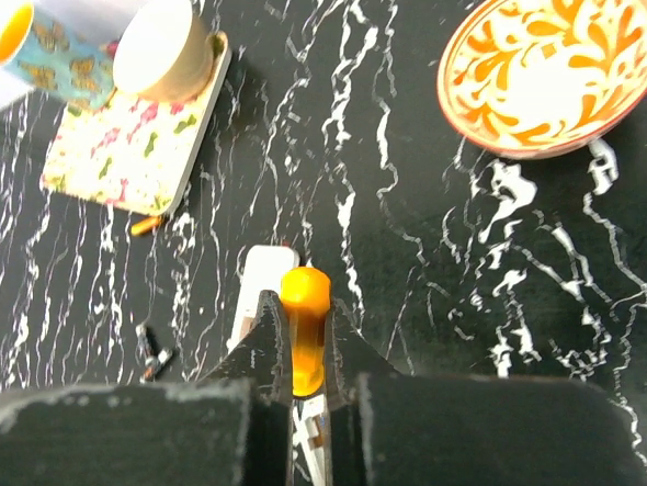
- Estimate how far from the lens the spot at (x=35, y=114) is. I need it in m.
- ~0.700m
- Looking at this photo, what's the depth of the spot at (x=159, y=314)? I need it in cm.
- ~43.2cm
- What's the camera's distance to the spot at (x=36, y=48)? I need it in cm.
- ~49.2cm
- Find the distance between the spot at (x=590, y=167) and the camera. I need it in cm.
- ~27.0cm
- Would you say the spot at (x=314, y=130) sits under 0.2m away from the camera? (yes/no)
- no
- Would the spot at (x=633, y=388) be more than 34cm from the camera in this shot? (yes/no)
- no
